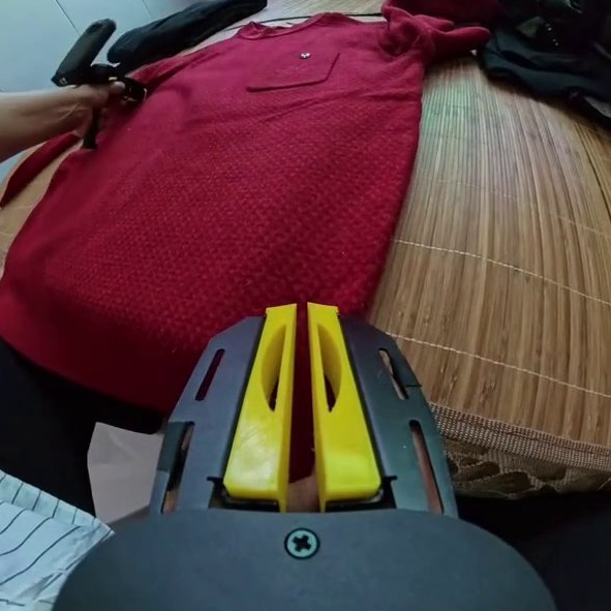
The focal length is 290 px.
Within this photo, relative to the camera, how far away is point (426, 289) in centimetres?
19.7

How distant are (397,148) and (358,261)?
13.5cm

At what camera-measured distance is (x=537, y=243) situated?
0.191 m

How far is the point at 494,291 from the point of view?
0.605 ft

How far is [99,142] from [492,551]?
1.927ft

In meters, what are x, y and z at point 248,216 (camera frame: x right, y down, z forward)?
(-0.046, -0.073, 0.226)

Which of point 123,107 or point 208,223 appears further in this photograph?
point 123,107

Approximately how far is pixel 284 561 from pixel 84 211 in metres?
0.402

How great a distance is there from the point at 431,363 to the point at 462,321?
0.127ft

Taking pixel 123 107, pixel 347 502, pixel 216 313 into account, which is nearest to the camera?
pixel 347 502

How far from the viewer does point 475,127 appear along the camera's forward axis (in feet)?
0.863

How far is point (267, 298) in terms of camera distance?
0.196m

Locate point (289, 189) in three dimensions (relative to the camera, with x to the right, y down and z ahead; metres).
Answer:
(-0.013, -0.096, 0.229)

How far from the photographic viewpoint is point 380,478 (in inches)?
2.36

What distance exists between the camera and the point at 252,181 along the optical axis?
9.65 inches

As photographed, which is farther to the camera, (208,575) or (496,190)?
(496,190)

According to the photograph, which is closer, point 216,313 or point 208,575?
point 208,575

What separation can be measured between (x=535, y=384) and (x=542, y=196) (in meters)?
0.182

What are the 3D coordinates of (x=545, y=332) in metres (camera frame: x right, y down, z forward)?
(0.172, 0.016, 0.163)

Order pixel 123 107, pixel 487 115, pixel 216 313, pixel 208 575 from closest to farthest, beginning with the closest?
pixel 208 575 → pixel 216 313 → pixel 487 115 → pixel 123 107

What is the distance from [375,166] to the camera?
0.235m

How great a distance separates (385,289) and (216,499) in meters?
0.177

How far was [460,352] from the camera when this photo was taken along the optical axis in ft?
0.567
